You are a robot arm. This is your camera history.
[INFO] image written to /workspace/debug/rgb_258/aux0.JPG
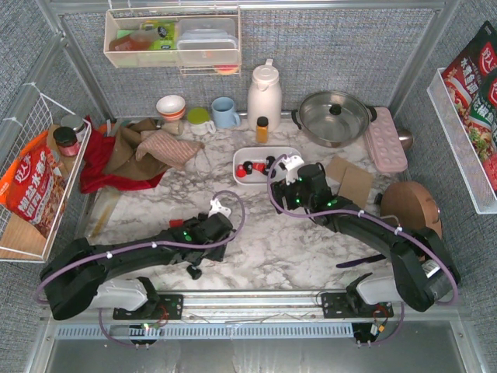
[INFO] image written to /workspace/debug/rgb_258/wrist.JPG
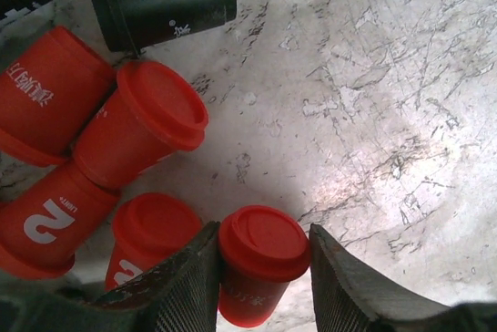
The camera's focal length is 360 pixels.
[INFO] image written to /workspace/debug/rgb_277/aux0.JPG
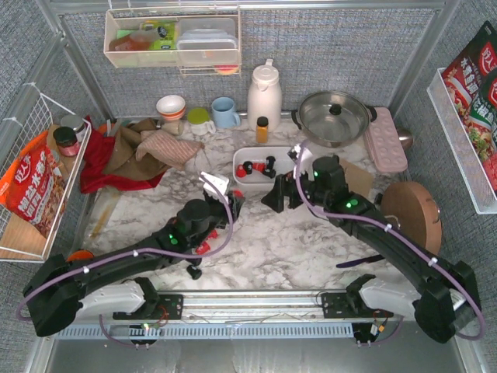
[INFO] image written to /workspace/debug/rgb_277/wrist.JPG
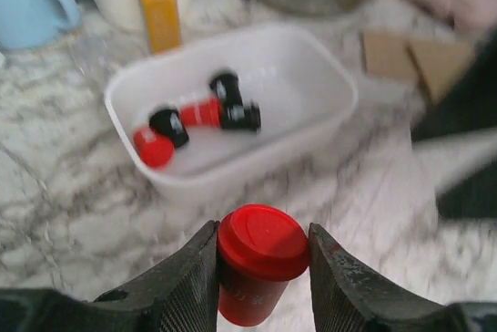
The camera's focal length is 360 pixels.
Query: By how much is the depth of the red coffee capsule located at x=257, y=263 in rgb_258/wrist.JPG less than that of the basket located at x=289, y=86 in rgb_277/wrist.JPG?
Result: 0.340 m.
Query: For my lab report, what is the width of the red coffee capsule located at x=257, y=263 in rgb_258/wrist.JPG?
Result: 0.031 m.
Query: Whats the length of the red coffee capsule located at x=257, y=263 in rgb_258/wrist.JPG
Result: 0.048 m.
